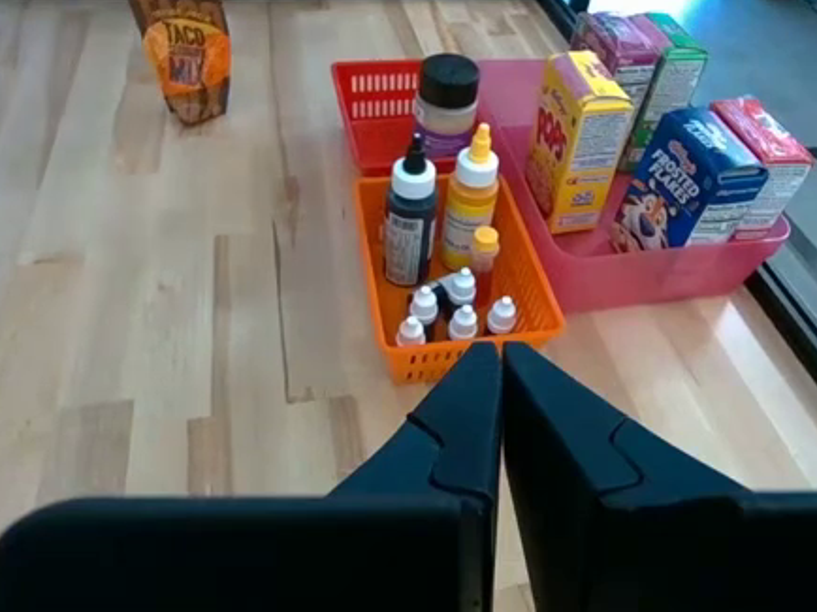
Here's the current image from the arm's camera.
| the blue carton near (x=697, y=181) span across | 8.1 centimetres. |
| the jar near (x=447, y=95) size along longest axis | 7.4 centimetres. |
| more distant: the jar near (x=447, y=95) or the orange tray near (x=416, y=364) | The jar. |
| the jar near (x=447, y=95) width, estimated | 4.5 centimetres. |
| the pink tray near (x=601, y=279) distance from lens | 42.2 centimetres. |
